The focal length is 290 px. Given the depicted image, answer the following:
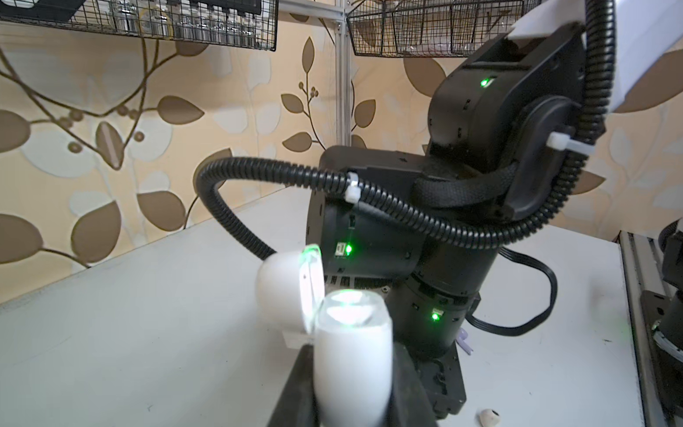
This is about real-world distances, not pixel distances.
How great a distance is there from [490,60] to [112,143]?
0.58m

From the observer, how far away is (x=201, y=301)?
17.10 inches

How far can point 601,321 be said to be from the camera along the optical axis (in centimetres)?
38.3

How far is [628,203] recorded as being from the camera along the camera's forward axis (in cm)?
55.6

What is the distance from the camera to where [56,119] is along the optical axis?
447mm

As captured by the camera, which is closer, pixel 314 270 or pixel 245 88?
pixel 314 270

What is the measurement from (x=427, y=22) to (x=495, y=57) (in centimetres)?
55.5

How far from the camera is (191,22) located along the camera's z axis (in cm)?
40.2

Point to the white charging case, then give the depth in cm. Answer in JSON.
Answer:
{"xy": [352, 378], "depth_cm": 6.9}

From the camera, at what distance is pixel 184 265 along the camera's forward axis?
0.51 m

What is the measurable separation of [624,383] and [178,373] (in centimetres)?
48.3

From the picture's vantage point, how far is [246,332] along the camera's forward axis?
1.257ft

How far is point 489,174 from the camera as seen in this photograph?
14.0 centimetres

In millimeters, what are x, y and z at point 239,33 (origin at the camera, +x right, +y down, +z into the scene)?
(-159, -266, 453)

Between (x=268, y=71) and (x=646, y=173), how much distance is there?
0.81m

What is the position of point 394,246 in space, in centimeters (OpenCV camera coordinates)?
(3.0, 1.7, 16.0)

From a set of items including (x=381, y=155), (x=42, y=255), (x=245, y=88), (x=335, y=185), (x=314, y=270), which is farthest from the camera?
(x=245, y=88)

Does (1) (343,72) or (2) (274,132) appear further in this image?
(1) (343,72)
